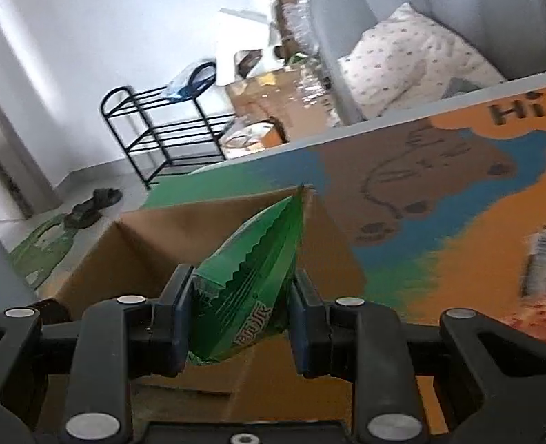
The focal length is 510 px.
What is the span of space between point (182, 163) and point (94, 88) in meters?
0.622

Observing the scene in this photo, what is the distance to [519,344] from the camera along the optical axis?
81 mm

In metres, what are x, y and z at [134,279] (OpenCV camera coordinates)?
(-0.100, 0.043, 0.363)

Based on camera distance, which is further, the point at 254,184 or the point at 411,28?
the point at 411,28

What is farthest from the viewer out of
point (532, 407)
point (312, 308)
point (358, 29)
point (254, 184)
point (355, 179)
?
point (358, 29)

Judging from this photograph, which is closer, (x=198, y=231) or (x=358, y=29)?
(x=198, y=231)

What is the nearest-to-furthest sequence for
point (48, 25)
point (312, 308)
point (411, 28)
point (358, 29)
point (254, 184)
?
1. point (312, 308)
2. point (254, 184)
3. point (411, 28)
4. point (358, 29)
5. point (48, 25)

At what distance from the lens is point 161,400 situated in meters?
0.338

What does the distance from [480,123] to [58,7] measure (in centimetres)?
241.0

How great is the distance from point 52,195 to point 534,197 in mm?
2965

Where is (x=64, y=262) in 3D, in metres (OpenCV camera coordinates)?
(-0.972, 0.207, 2.281)

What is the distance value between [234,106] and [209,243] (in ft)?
5.506

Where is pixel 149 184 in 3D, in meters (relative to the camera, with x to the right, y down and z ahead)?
(-0.625, -0.186, 2.553)

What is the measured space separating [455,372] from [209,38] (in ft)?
7.370

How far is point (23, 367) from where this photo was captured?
0.251 feet

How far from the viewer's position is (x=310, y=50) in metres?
1.828

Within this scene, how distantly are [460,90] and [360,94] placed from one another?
193 millimetres

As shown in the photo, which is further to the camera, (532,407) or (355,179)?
(355,179)

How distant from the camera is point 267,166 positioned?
574 mm

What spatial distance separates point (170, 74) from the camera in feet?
7.652

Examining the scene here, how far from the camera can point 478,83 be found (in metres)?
0.886

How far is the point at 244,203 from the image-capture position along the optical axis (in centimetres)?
31.4

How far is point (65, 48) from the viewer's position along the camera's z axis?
7.921 ft
